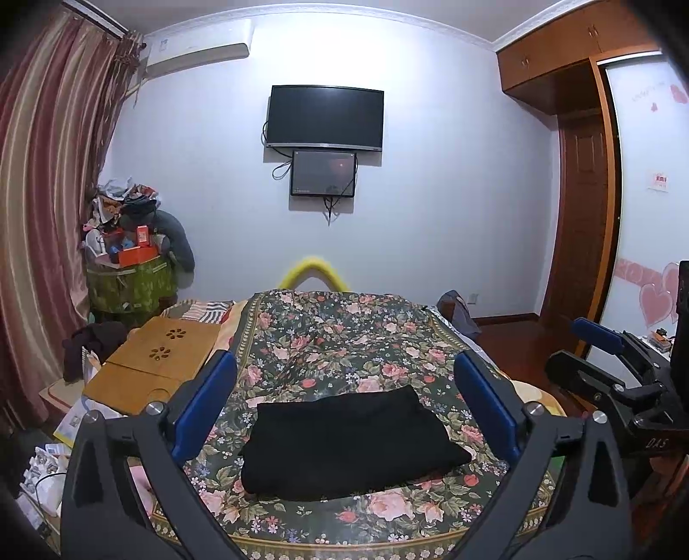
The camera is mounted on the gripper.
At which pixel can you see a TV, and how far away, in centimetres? (325, 119), 143 cm
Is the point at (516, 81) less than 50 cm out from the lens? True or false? false
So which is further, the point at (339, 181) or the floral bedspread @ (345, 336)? the point at (339, 181)
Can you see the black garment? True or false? true
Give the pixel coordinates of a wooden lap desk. (159, 362)
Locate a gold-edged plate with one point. I can't answer that: there isn't a gold-edged plate in the photo.
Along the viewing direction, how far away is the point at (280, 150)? approximately 152 cm
